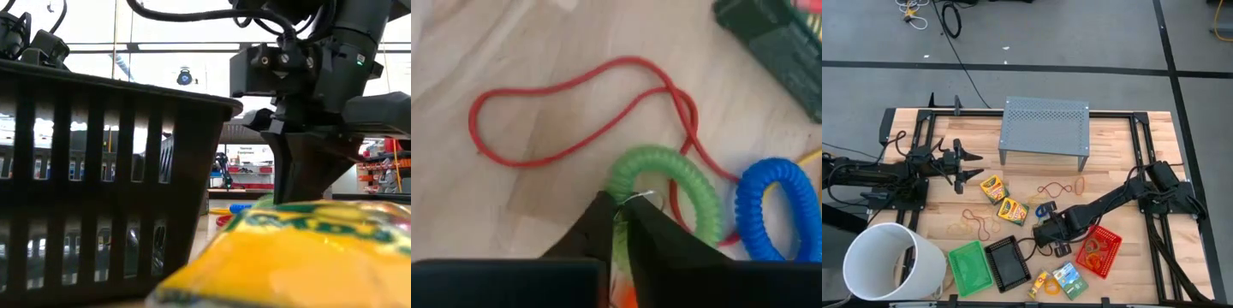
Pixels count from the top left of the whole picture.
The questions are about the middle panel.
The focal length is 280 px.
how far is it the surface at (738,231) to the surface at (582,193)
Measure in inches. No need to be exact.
3
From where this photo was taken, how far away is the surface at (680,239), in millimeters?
68
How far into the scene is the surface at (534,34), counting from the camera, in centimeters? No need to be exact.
10
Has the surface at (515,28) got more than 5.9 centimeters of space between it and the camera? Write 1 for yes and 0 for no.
1
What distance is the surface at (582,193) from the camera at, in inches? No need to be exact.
4
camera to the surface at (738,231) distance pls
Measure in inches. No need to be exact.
5
